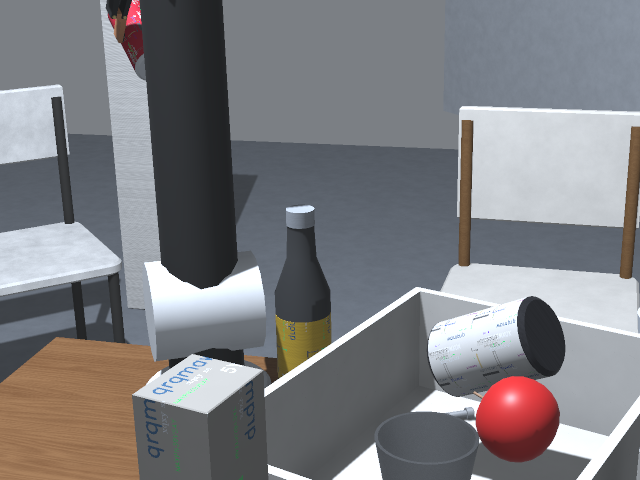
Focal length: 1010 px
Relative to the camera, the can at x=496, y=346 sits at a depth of 90.4 cm.
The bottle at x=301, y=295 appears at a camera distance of 105.8 cm.
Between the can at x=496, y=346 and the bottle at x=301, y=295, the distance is 23.8 cm.
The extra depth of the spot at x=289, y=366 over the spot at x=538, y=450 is 21.7 cm.
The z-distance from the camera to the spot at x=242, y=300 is 104.4 cm.
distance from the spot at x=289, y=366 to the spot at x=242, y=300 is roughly 9.7 cm
